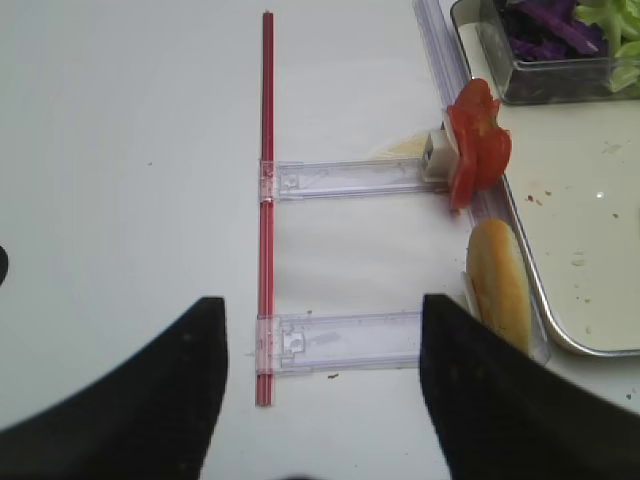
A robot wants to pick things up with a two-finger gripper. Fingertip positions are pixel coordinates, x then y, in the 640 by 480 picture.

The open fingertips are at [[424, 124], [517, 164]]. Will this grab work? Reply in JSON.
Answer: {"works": true}

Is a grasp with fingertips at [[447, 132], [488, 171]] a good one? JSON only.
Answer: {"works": false, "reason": "too_narrow"}

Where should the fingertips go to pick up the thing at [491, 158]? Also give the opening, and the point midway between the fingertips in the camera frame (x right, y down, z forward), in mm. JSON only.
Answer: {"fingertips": [[430, 116], [507, 190]], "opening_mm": 89, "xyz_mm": [114, -50, 383]}

